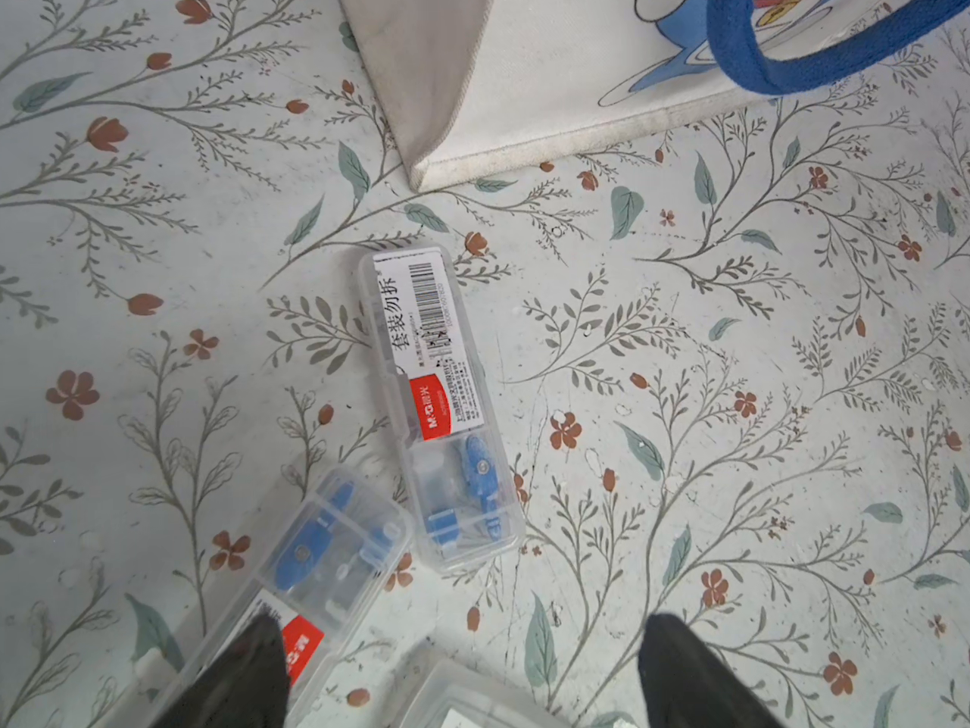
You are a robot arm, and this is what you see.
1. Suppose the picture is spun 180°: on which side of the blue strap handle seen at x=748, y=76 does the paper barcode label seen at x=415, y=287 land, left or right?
right
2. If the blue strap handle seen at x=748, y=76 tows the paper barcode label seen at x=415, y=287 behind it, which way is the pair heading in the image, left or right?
right
